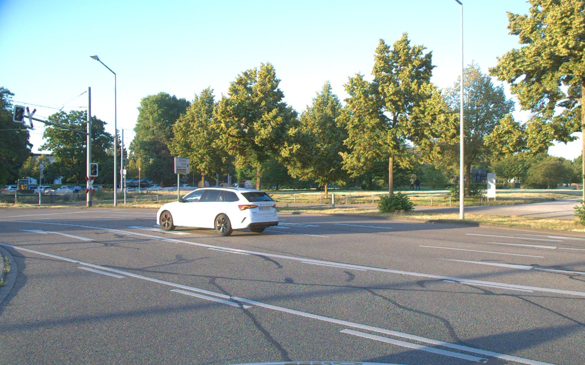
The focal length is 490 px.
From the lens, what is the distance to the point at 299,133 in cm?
3376

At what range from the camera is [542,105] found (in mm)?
21510

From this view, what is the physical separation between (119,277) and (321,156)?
106 feet

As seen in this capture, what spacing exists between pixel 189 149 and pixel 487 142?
3134 centimetres

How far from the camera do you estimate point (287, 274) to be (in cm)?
856

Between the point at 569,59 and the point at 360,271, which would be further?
the point at 569,59

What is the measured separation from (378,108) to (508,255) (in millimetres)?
15672

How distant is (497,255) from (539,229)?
8.42 m

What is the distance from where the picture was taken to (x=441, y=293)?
7127 millimetres

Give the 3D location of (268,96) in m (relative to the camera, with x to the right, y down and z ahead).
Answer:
(-1.94, -5.25, 32.75)

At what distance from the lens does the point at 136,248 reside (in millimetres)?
12017

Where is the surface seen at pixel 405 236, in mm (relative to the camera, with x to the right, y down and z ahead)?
(3422, 1731, 15573)

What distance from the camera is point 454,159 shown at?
34330mm

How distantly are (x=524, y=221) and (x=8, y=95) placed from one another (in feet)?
196

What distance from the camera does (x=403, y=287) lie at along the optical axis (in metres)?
7.61

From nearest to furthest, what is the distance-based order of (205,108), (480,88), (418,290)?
1. (418,290)
2. (480,88)
3. (205,108)

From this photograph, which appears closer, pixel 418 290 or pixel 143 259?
pixel 418 290

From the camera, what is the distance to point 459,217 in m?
23.5

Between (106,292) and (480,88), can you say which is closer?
(106,292)

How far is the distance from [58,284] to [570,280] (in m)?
8.30

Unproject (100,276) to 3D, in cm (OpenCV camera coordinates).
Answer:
(-325, 153, 813)

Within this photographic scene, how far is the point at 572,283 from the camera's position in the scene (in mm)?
8059

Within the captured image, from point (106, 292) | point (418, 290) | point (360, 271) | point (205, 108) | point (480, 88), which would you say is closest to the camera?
point (106, 292)
